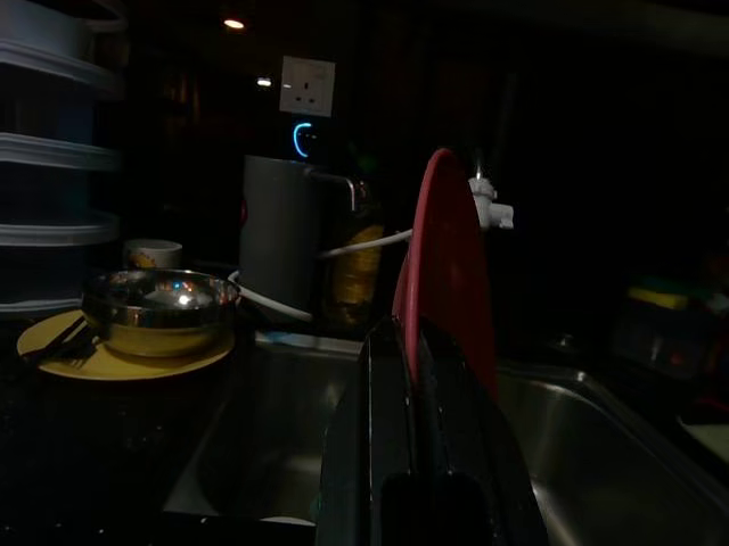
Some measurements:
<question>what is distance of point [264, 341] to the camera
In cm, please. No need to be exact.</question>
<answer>65 cm.</answer>
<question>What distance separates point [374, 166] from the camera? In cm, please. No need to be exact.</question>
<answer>69 cm.</answer>
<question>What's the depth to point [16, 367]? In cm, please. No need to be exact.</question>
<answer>44 cm.</answer>
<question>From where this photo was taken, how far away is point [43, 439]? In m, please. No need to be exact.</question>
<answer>0.35 m.</answer>
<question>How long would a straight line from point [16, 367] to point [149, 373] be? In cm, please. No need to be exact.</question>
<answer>12 cm.</answer>
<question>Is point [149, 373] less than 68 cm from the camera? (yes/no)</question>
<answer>Yes.</answer>
